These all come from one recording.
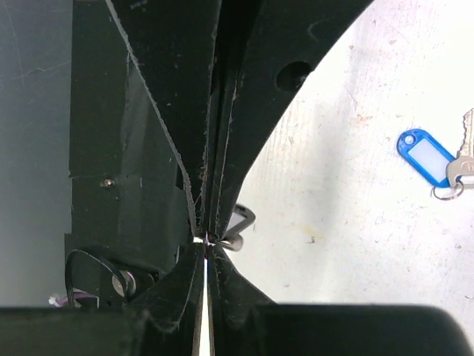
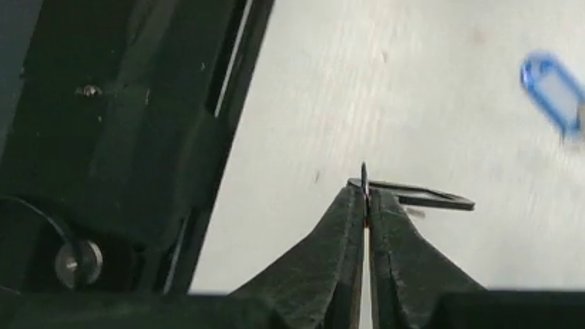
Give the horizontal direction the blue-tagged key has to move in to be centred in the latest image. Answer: left
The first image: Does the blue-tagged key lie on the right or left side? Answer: right
